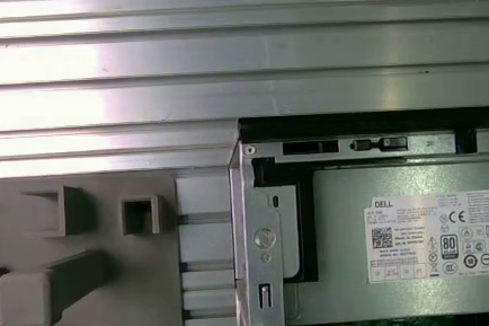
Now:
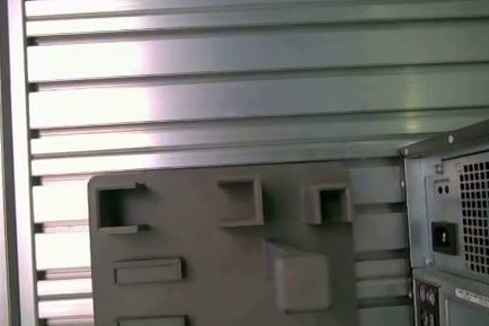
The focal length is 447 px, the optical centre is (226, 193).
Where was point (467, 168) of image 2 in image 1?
hidden
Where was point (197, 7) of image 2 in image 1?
[26, 16]
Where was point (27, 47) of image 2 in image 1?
out of view
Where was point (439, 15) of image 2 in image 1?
[273, 22]
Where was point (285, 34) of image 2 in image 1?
[114, 42]
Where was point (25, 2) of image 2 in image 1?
out of view
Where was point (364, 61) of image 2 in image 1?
[194, 69]
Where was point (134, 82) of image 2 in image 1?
out of view
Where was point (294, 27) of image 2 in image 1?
[123, 36]
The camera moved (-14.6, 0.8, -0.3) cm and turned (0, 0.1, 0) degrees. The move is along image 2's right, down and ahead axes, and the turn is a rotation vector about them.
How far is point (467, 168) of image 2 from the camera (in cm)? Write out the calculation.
Match in image 1: hidden, so can't triangulate
Estimated depth ≈ 30.3 cm
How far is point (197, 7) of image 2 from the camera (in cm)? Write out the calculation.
Match in image 1: (26, 16)
Lens distortion: small
Without the rotation = (26, 16) rotated by (0, -0.1, 0) degrees = (25, 16)
Parallax in x = 25 − 197 = -172 px
Pixels from centre = 25 − 226 = -201 px
Depth = (focal length × move right − pixels from centre × move ahead) ÷ parallax = (447 × (-14.6) − (-201) × (-0.3)) ÷ (-172) = (-6526.2 − 60.3) ÷ (-172) = -6586.5 ÷ (-172) = 38.3 cm
